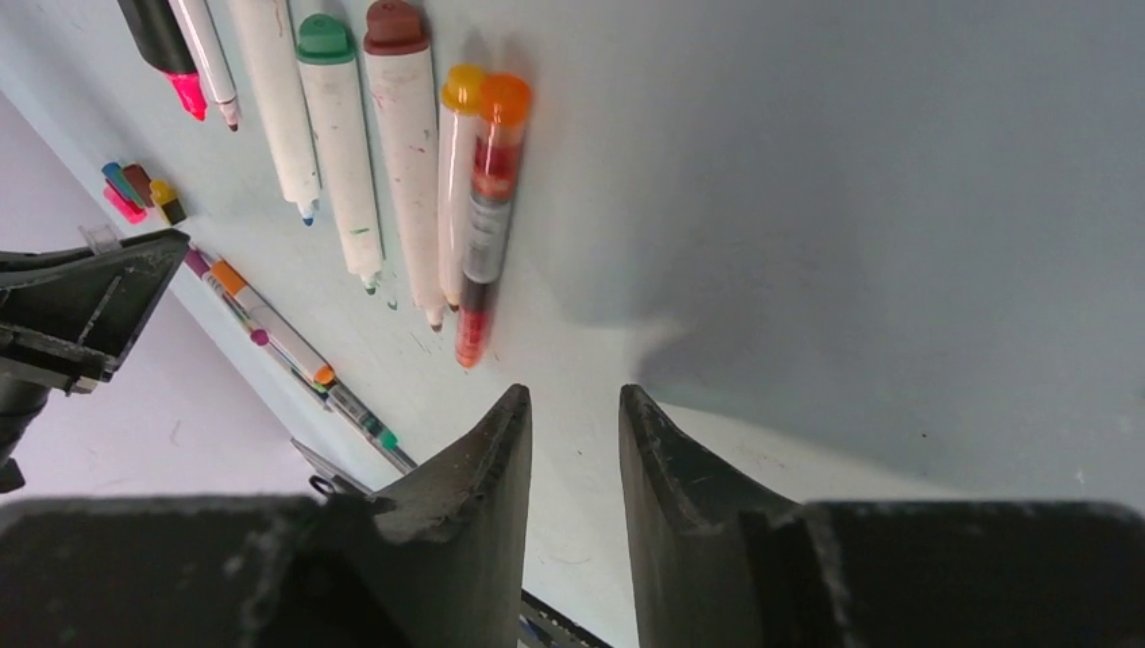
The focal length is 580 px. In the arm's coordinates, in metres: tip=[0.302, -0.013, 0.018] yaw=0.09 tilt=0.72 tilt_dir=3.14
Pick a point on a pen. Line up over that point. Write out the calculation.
Pen: at (157, 39)
Where the gripper would land: (605, 365)
Error right in the picture ≈ -0.175 m
Error up in the picture ≈ 0.048 m
Picture right, in the arm's axes = (cos(yaw), sin(yaw)) = (cos(0.09), sin(0.09)) = (0.996, 0.090)
Picture up, in the arm's axes = (-sin(yaw), cos(yaw)) = (-0.090, 0.996)
Move = error right · picture right + error up · picture up = -0.175 · (0.996, 0.090) + 0.048 · (-0.090, 0.996) = (-0.179, 0.032) m
Goal = tip + move = (0.302, -0.013) + (-0.179, 0.032) = (0.123, 0.019) m
Length of the move = √((-0.179)² + 0.032²) = 0.182 m
Lined up to begin with (within 0.02 m)? 0.182 ≥ 0.02, so no
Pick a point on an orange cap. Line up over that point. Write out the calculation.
Orange cap: at (507, 93)
Where the gripper would land: (605, 365)
Error right in the picture ≈ -0.020 m
Error up in the picture ≈ 0.072 m
Picture right, in the arm's axes = (cos(yaw), sin(yaw)) = (cos(0.09), sin(0.09)) = (0.996, 0.090)
Picture up, in the arm's axes = (-sin(yaw), cos(yaw)) = (-0.090, 0.996)
Move = error right · picture right + error up · picture up = -0.020 · (0.996, 0.090) + 0.072 · (-0.090, 0.996) = (-0.026, 0.070) m
Goal = tip + move = (0.302, -0.013) + (-0.026, 0.070) = (0.276, 0.057) m
Length of the move = √((-0.026)² + 0.070²) = 0.075 m
Lined up to begin with (within 0.02 m)? 0.075 ≥ 0.02, so no
